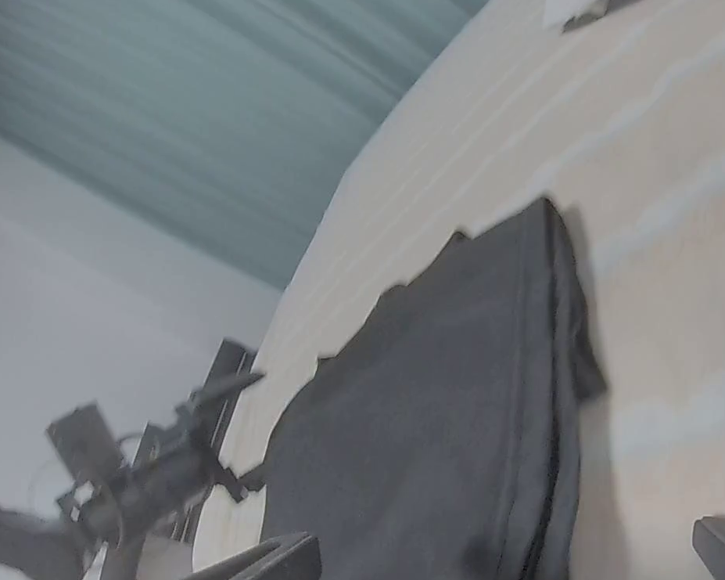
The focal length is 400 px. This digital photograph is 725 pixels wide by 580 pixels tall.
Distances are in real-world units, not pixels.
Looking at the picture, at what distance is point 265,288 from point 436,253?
8.482 feet

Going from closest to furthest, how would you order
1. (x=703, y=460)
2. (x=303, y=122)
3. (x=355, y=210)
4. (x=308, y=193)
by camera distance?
1. (x=703, y=460)
2. (x=355, y=210)
3. (x=303, y=122)
4. (x=308, y=193)

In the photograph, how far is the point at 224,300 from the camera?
2.629 meters

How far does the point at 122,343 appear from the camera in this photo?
7.499 ft

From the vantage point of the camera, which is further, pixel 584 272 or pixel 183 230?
pixel 183 230

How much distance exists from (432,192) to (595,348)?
0.932ft

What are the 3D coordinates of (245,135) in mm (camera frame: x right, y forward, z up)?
(-572, 1926, 715)

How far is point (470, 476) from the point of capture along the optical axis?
0.383 ft

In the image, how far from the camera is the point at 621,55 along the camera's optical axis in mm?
193

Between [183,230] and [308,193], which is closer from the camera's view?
[308,193]

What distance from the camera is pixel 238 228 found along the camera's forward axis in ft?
7.993

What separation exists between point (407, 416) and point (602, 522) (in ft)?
0.315

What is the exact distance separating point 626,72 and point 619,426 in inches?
7.75

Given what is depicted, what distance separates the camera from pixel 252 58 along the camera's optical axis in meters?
1.624

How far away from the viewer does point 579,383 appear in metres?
0.108

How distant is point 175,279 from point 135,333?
39.7 cm

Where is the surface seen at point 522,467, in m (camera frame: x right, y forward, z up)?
(0.044, 0.103, -0.051)

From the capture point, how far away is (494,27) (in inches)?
24.60

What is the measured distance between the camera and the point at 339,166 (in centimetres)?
192.9

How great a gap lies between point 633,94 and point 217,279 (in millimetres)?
2719

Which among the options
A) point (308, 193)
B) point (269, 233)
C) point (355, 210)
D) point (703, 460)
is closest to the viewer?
point (703, 460)

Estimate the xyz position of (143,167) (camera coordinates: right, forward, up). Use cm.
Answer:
(-123.7, 222.2, 67.7)

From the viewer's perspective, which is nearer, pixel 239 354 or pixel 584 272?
pixel 584 272
